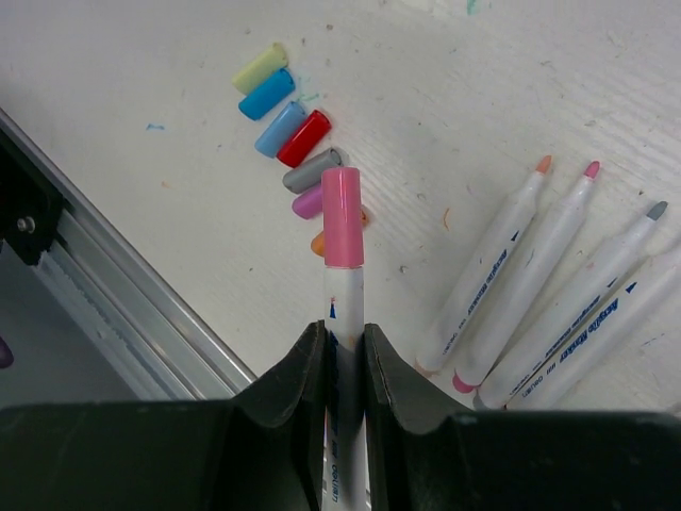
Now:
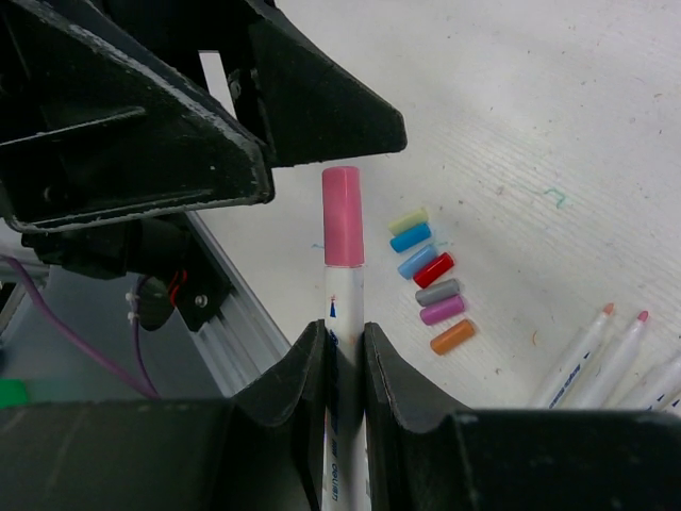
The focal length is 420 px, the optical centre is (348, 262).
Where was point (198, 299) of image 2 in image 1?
[21, 223]
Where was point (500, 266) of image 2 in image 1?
[393, 120]
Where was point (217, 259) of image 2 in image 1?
[36, 164]
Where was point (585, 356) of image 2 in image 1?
[513, 237]
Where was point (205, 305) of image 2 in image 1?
[34, 229]
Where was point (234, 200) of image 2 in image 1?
moved
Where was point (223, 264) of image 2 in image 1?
[46, 171]
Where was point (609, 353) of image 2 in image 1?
[545, 230]
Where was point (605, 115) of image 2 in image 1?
out of view
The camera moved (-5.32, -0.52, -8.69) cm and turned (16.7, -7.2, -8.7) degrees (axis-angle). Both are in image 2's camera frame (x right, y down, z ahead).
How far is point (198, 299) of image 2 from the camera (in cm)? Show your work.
Same point in image 1: (21, 223)
Lens distortion: small
With the camera's turn undone = (21, 223) rotated by (-16.7, 7.2, 8.7) degrees = (98, 303)
Disparity in x = 98 - 198 = -100 px
Pixels from centre = 98 - 348 = -250 px
Depth = (focal length * move right - pixels from centre * move ahead) / disparity = (420 * (-5.32) - (-250) * (-8.69)) / (-100) = (-2234.4 - 2172.5) / (-100) = -4406.9 / (-100) = 44.1 cm
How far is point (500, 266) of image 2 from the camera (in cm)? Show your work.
Same point in image 1: (393, 120)
Lens distortion: small
With the camera's turn undone = (393, 120) rotated by (-16.7, 7.2, 8.7) degrees = (455, 257)
Disparity in x = 455 - 500 = -45 px
Pixels from centre = 455 - 348 = 107 px
Depth = (focal length * move right - pixels from centre * move ahead) / disparity = (420 * (-5.32) - 107 * (-8.69)) / (-45) = (-2234.4 - (-929.83)) / (-45) = -1304.57 / (-45) = 29.0 cm
